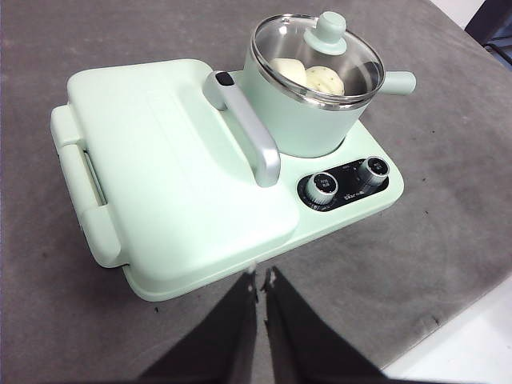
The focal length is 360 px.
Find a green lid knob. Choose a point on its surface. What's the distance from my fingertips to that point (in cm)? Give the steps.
Where the fingertips would meet: pixel (264, 279), depth ~ 12.3 cm
Green lid knob: pixel (326, 39), depth ~ 38.4 cm
Forward = object depth - fingertip depth = 38.4 - 12.3 = 26.1 cm
Right of the fingertips ~ 6.6 cm
Down from the fingertips ~ -19.1 cm
Distance = sqrt(forward**2 + right**2 + down**2) = sqrt(26.1**2 + 6.6**2 + (-19.1)**2) = 33.0 cm
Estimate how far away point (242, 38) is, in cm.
64.7
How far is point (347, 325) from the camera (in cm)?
40.1
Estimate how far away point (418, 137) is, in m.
0.622
